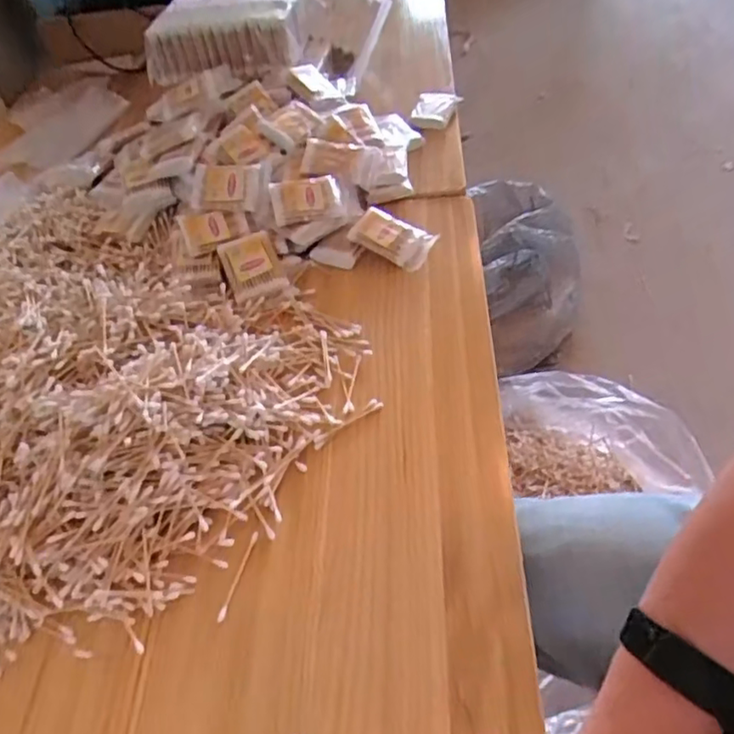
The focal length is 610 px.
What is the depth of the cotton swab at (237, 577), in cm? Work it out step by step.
Edges: (257, 531), (218, 623)
Real span ≈ 7.9 cm
Span in the image = sqrt((257 - 218)^2 + (623 - 531)^2) = 100 px
Depth = focal length * real span / span in the image = 610 * 7.9 / 100 = 48.2 cm
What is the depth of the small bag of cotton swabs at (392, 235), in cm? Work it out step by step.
Edges: (354, 224), (427, 257)
Real span ≈ 9.6 cm
Span in the image = sqrt((427 - 354)^2 + (257 - 224)^2) = 80 px
Depth = focal length * real span / span in the image = 610 * 9.6 / 80 = 73.2 cm
